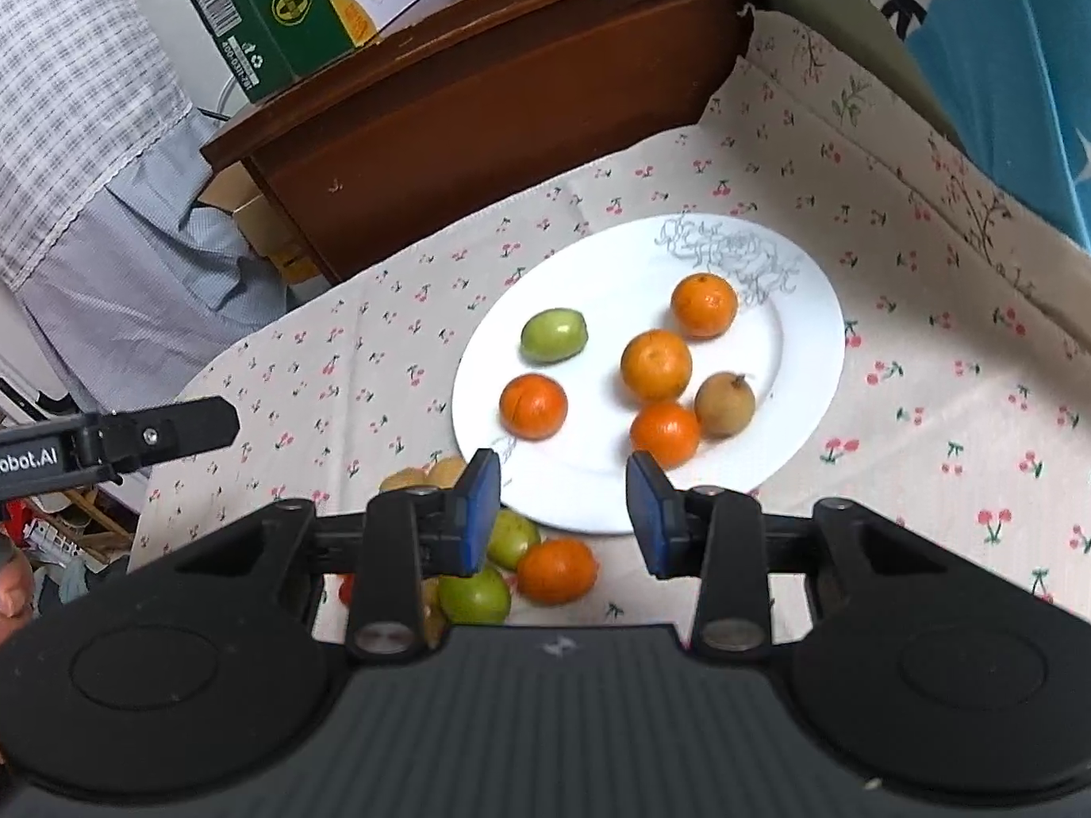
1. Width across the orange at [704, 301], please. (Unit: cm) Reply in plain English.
A gripper closing on the orange at [704, 301] needs an opening of about 3.2 centimetres.
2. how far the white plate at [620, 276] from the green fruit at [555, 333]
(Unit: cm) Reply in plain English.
Measured point to point, the white plate at [620, 276] and the green fruit at [555, 333] are 6.6 centimetres apart.
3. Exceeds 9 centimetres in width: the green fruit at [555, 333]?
no
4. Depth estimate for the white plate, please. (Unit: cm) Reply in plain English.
In camera coordinates, the white plate has a depth of 35.1 centimetres.
